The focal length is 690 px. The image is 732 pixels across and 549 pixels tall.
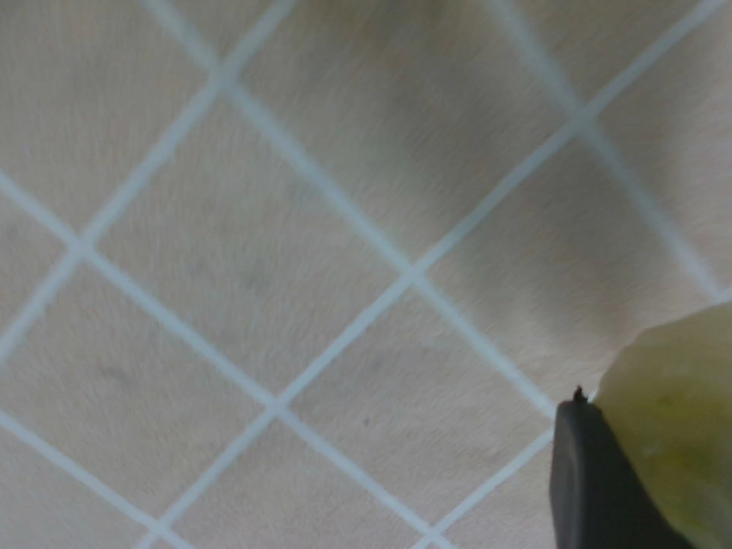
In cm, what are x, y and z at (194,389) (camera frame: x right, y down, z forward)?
(-3.5, 2.4, 14.3)

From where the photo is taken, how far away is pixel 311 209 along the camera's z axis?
129mm

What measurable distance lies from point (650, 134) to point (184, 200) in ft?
0.28

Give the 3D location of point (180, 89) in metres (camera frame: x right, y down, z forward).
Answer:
(-0.031, -0.031, 0.119)

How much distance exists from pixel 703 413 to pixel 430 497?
0.232ft

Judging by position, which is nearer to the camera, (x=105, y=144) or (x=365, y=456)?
(x=105, y=144)

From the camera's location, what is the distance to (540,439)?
15.0 centimetres

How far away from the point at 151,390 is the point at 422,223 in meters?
0.07

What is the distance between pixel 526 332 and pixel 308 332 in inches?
1.74

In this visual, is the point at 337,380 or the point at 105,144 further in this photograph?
the point at 337,380

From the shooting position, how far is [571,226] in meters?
0.13

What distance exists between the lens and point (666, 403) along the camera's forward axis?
4.16 inches

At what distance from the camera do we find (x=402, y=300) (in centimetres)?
13.6

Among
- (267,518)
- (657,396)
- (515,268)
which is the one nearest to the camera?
(657,396)

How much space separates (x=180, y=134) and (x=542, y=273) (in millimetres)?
72

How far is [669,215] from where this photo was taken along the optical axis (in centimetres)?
13.0

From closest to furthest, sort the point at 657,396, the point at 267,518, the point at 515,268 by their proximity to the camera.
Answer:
the point at 657,396 < the point at 515,268 < the point at 267,518

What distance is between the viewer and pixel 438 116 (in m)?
0.12

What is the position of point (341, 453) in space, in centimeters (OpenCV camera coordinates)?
(-0.5, 3.9, 15.0)

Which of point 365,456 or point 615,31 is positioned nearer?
point 615,31

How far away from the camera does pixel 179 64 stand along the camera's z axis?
11.7 cm

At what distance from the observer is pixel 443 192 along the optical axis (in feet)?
0.42

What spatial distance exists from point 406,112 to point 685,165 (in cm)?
5.2
